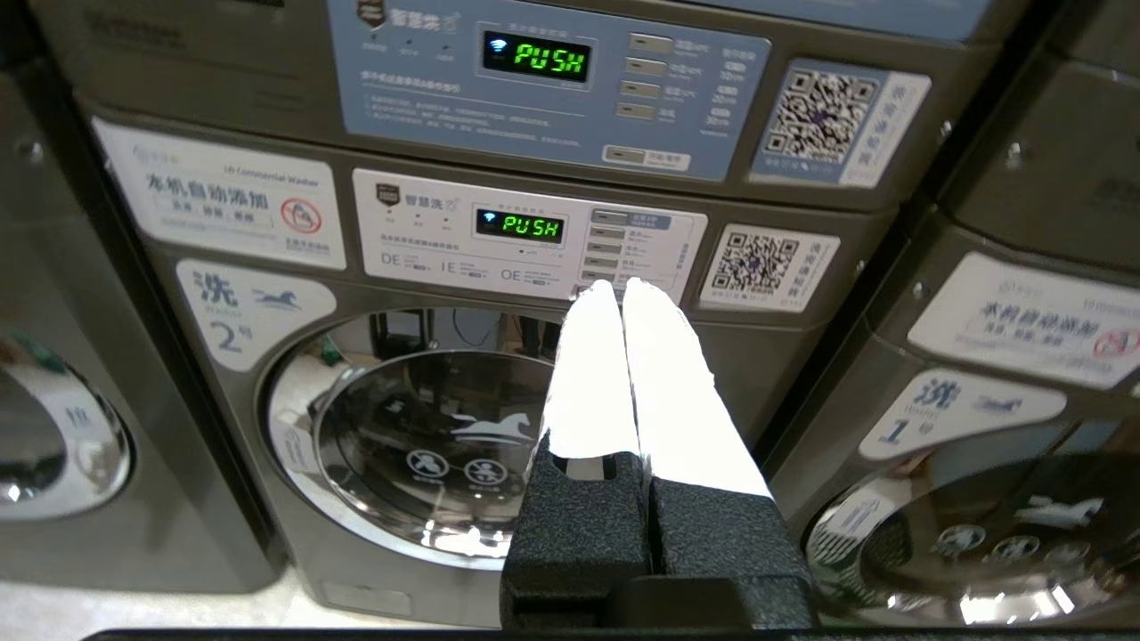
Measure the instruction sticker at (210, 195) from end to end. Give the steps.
Actual span: about 18.7 cm
Edge pixels: (116, 176), (338, 221)
Apparent span = sqrt((338 - 116)^2 + (221 - 176)^2) = 227 px
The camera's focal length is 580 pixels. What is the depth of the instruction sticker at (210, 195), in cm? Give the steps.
Depth = focal length * actual span / apparent span = 580 * 18.7 / 227 = 47.8 cm
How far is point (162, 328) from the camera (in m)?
0.67
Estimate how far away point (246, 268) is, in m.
0.53
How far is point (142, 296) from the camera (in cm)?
63.2
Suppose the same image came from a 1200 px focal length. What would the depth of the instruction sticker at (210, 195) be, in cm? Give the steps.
Depth = focal length * actual span / apparent span = 1200 * 18.7 / 227 = 98.9 cm
